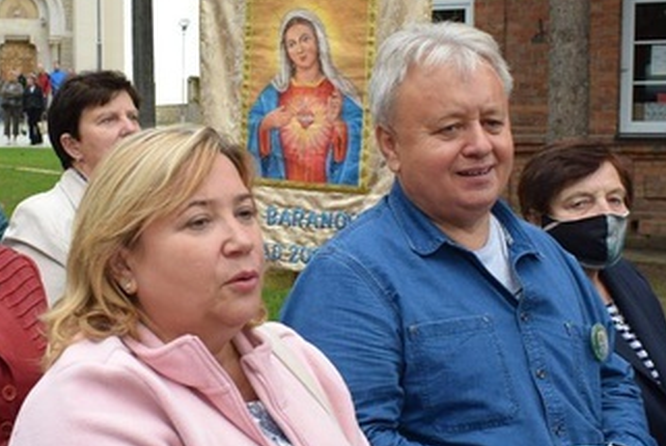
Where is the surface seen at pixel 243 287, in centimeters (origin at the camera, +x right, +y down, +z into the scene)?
(-14, 10, 186)

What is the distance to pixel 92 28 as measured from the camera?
37885 millimetres

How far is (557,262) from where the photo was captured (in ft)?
8.89

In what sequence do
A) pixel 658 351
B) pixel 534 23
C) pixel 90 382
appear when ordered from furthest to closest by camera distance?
1. pixel 534 23
2. pixel 658 351
3. pixel 90 382

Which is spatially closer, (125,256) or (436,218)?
(125,256)

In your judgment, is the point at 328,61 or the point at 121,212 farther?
the point at 328,61

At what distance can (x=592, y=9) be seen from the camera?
13609mm

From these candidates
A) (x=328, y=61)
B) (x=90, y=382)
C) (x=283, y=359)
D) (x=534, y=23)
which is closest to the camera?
(x=90, y=382)

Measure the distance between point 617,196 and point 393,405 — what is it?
1.26 metres

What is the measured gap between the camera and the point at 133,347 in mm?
1755

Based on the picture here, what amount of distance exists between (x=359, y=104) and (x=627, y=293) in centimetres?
591

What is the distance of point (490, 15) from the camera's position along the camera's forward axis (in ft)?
46.0

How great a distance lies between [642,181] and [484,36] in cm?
1134

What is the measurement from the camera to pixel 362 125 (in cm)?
906

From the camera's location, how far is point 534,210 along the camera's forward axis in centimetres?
336

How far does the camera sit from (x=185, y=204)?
1840mm

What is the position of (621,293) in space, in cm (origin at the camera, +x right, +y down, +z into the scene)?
(78, 19, 327)

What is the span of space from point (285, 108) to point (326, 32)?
0.71 meters

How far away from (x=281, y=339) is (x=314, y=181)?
7209 mm

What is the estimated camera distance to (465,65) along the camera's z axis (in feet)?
8.18

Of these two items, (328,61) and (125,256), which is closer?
(125,256)

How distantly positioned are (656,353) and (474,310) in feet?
3.17

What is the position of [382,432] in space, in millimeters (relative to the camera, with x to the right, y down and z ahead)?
(95, 406, 2289)
